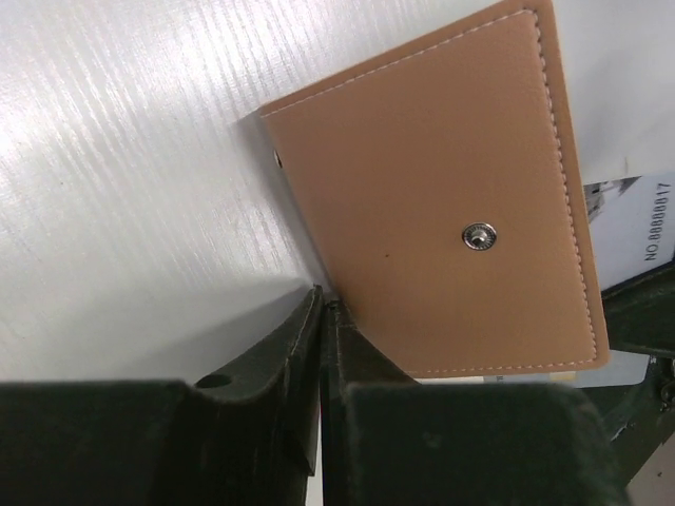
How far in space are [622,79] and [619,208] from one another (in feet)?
0.535

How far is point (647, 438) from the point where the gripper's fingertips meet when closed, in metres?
0.317

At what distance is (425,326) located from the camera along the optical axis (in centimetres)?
13.1

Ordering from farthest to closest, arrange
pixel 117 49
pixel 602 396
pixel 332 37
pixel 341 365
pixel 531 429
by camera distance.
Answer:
pixel 602 396 > pixel 332 37 > pixel 117 49 > pixel 341 365 > pixel 531 429

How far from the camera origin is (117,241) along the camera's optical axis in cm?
11.7

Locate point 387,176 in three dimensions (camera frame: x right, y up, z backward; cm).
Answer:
(1.3, 2.2, -11.1)

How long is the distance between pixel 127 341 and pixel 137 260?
2.5 cm

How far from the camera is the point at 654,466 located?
33.2 centimetres

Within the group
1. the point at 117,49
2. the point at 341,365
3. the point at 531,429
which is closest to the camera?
the point at 531,429

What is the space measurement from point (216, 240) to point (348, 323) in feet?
0.164

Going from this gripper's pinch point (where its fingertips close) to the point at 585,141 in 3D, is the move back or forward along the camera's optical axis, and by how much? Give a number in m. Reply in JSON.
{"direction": "forward", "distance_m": 0.065}

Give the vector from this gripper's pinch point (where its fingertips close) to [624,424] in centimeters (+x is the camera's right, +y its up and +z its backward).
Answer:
(21.1, -10.1, -14.4)

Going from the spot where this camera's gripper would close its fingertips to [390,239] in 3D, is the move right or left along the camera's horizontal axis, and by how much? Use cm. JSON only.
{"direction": "right", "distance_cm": 2.1}

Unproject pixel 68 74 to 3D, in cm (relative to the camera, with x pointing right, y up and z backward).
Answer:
(-7.0, 4.7, -10.5)

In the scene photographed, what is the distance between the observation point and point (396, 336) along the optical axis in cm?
13.7

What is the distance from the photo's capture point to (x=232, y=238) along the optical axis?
0.133 meters

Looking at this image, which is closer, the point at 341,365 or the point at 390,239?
the point at 341,365

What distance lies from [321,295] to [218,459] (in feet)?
0.325

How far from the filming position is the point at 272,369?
0.084 metres

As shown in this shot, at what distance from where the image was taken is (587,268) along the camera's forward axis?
0.352 feet

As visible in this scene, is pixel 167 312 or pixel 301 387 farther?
pixel 167 312

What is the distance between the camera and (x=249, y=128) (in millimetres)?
129

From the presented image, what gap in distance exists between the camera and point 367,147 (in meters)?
0.109

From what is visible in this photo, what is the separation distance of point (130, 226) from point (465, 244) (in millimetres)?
95

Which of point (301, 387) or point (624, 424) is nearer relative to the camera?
point (301, 387)

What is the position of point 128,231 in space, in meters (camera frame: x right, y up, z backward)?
(-0.061, 0.008, -0.118)

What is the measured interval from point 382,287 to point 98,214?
8.5cm
